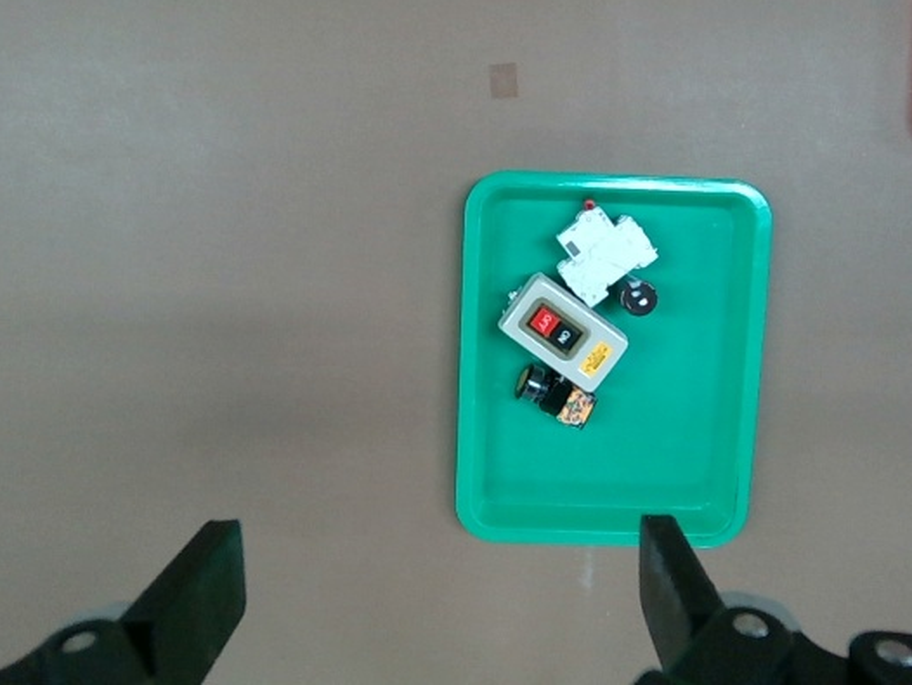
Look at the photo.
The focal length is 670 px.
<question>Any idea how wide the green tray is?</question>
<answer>10.5 inches</answer>
